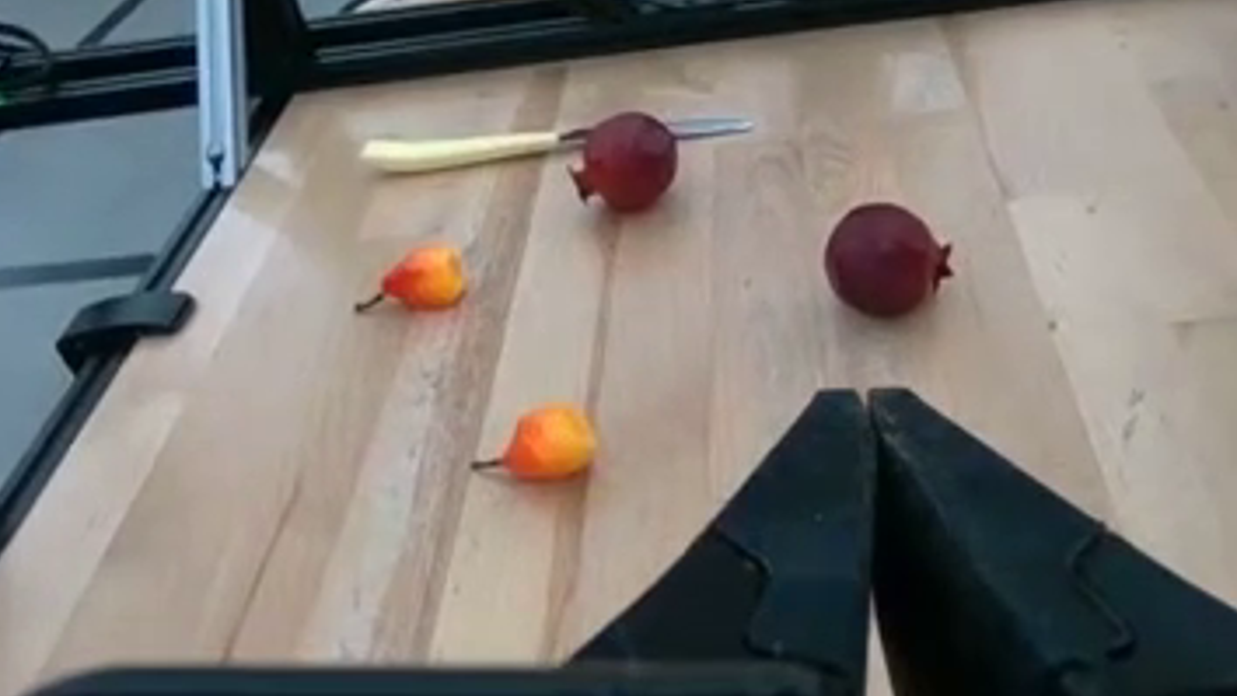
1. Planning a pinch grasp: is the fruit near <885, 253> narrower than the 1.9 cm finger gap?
nope
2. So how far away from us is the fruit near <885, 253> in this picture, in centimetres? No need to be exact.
approx. 46 cm
